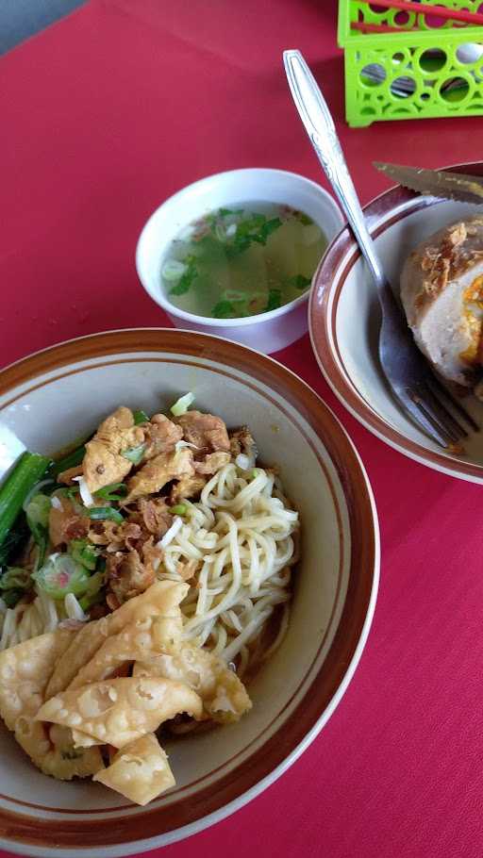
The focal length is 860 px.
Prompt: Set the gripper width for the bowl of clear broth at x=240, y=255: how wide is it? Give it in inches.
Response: 4.0 inches

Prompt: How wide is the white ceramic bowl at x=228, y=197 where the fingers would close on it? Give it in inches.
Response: 3.5 inches

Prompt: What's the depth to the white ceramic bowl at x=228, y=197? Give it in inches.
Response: 16.7 inches

